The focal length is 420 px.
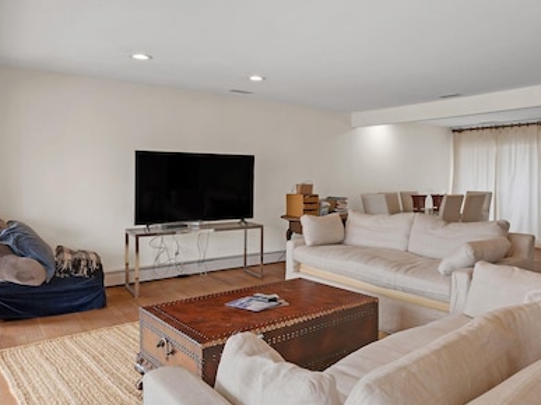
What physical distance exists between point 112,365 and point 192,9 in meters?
2.34

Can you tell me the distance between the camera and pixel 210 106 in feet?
18.0

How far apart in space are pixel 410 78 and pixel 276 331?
3089mm

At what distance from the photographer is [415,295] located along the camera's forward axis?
3239 mm

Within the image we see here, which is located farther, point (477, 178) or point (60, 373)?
point (477, 178)

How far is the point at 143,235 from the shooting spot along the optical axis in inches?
178

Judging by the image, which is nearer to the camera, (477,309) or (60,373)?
(477,309)

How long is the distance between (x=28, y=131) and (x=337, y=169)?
4110mm

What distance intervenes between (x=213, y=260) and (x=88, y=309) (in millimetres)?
1703

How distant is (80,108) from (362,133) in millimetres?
4230

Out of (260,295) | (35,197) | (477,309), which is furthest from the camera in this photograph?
(35,197)

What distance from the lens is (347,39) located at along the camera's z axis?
3081 mm

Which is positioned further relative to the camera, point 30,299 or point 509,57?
point 30,299

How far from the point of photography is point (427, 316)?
10.2 ft

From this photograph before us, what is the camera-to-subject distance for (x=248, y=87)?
194 inches

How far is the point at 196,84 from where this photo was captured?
491 centimetres

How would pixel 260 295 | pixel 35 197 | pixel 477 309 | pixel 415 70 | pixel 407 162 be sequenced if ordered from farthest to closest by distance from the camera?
pixel 407 162 > pixel 35 197 > pixel 415 70 > pixel 260 295 > pixel 477 309

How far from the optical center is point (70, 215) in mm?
4753

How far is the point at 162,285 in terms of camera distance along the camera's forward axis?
198 inches

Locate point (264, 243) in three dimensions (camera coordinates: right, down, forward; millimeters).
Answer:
(-43, 569, 6033)

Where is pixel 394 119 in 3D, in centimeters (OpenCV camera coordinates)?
(190, -126, 610)

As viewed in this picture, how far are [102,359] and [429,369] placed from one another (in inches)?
106

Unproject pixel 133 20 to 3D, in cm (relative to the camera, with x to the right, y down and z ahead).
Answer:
(-90, -123, 291)
